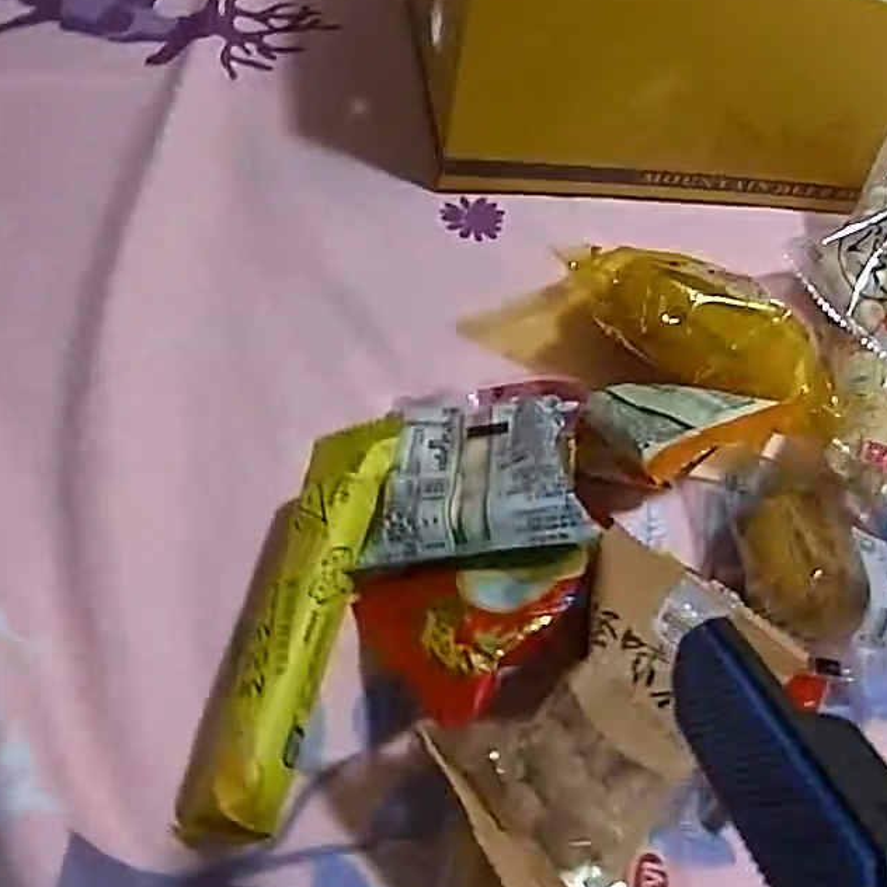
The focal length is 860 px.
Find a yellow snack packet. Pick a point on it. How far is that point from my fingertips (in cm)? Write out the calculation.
Where the fingertips would meet: pixel (318, 604), depth ≈ 13.1 cm
Yellow snack packet: pixel (254, 723), depth ≈ 21.5 cm
Ahead = object depth − fingertip depth = 21.5 − 13.1 = 8.4 cm
Right of the fingertips ≈ -1.7 cm
Down from the fingertips ≈ 5.6 cm
Distance = √(ahead² + right² + down²) = √(8.4² + (-1.7)² + 5.6²) = 10.2 cm
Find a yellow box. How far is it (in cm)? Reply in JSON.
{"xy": [590, 58], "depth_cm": 29.4}
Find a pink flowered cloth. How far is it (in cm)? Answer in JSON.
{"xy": [122, 235], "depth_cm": 33.5}
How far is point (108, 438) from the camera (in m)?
0.284
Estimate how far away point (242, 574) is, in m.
0.262
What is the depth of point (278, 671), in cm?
22.3
